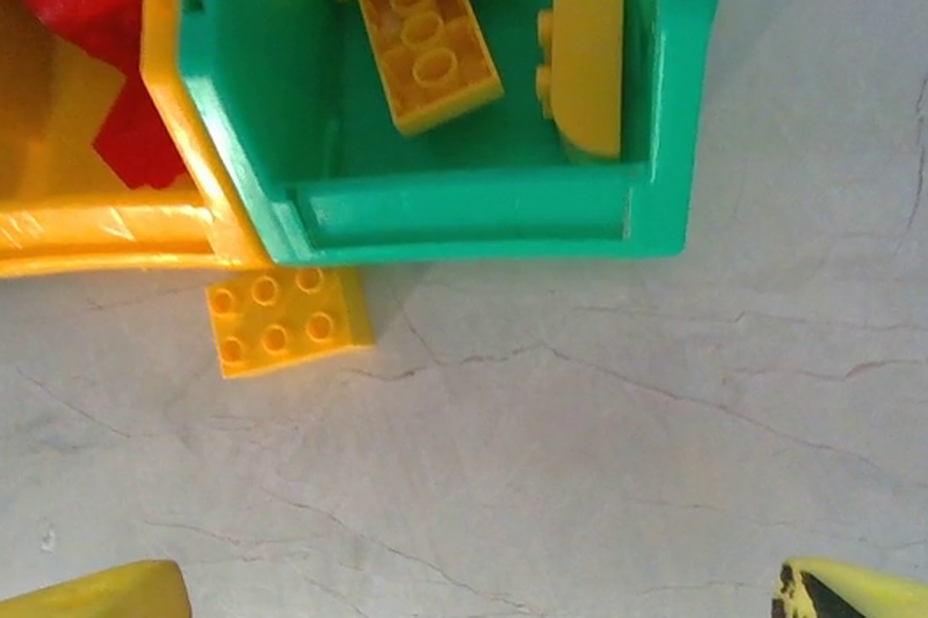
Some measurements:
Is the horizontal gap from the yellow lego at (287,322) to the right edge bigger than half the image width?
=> yes
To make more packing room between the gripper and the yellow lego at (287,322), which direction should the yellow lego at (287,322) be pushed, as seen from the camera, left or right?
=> left
